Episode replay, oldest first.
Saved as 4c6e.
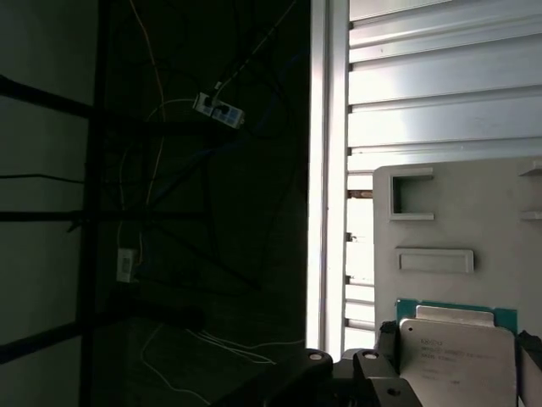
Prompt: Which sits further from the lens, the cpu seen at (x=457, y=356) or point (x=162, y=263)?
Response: point (x=162, y=263)

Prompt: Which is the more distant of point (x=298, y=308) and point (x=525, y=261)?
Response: point (x=298, y=308)

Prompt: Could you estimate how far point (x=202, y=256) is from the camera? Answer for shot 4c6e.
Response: 135 centimeters

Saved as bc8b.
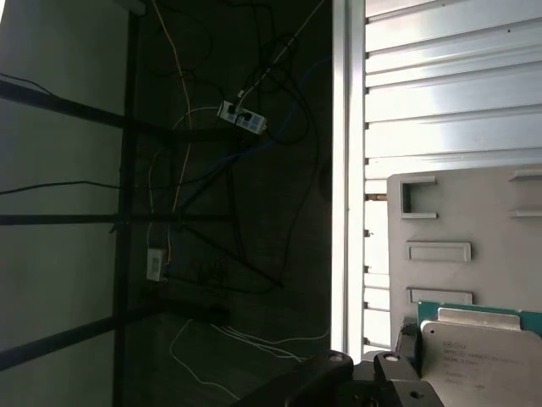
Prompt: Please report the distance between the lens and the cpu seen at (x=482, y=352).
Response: 13 centimeters

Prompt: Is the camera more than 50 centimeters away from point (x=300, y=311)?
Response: yes

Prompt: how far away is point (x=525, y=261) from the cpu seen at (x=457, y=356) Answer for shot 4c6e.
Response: 15 centimeters

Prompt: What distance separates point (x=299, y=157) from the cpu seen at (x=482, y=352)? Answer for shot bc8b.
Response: 116 centimeters

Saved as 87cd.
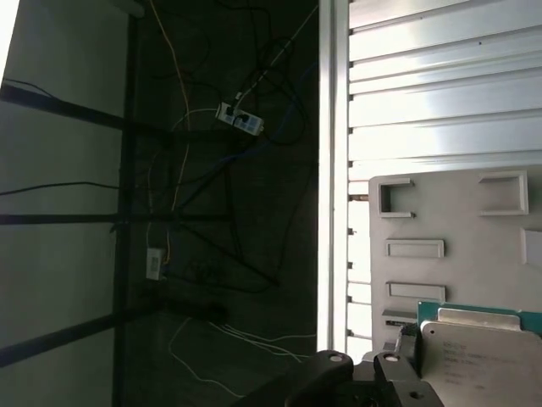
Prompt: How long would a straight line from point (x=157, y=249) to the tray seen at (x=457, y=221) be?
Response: 151 centimeters

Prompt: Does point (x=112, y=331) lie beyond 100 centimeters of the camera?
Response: yes

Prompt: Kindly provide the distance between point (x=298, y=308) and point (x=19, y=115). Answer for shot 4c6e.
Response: 123 centimeters

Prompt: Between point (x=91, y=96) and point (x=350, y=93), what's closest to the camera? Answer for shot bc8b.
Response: point (x=350, y=93)

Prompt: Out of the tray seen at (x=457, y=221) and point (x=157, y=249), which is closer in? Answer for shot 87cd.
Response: the tray seen at (x=457, y=221)

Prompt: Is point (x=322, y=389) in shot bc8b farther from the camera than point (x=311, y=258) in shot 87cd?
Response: no

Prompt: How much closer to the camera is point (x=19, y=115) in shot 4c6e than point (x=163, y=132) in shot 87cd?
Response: 40 centimeters

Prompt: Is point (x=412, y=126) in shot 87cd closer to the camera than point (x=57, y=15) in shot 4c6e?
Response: yes

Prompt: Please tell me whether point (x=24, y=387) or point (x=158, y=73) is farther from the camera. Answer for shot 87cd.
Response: point (x=158, y=73)

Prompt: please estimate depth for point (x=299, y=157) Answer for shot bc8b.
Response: 126 centimeters

